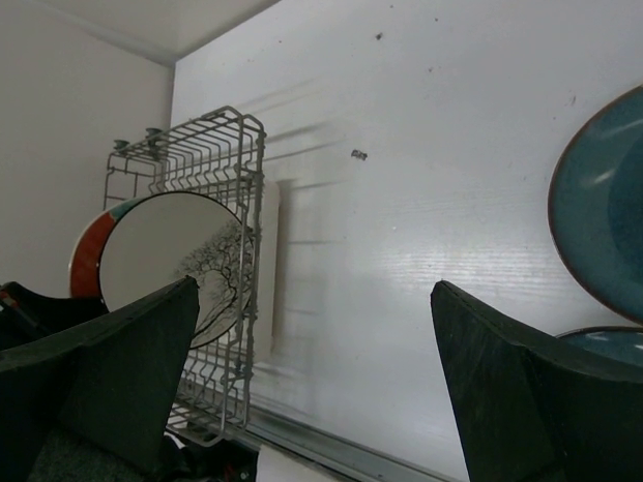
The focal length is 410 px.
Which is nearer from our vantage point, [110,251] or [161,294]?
[161,294]

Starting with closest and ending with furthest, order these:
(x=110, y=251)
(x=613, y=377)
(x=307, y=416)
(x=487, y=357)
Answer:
(x=613, y=377) → (x=487, y=357) → (x=110, y=251) → (x=307, y=416)

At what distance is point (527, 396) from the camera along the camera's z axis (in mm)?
76

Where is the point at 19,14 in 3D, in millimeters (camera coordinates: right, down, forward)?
(-550, -412, 739)

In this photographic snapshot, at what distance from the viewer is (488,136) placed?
0.45 meters

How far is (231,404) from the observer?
655 mm

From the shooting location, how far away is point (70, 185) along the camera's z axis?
0.80 m

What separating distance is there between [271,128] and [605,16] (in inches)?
18.85

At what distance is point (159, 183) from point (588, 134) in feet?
2.52

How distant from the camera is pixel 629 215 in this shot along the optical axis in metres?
0.35

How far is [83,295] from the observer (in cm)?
48.8

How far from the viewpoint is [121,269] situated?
19.56 inches

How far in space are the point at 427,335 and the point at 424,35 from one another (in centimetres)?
37.7

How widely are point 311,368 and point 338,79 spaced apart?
43.0 centimetres

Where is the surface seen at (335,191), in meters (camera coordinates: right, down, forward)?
(0.021, -0.071, 0.588)

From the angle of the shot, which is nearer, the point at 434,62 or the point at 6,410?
the point at 6,410

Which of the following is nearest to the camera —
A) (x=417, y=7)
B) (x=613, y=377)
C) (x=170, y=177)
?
(x=613, y=377)

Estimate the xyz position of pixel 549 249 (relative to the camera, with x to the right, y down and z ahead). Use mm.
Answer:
(226, 9, 396)

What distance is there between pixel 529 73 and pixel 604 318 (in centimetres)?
25.8

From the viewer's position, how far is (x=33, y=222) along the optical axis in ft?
2.47

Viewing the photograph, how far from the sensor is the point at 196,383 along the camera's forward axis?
28.87 inches

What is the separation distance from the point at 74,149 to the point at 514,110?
31.25 inches

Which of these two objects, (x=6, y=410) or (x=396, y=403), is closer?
(x=6, y=410)
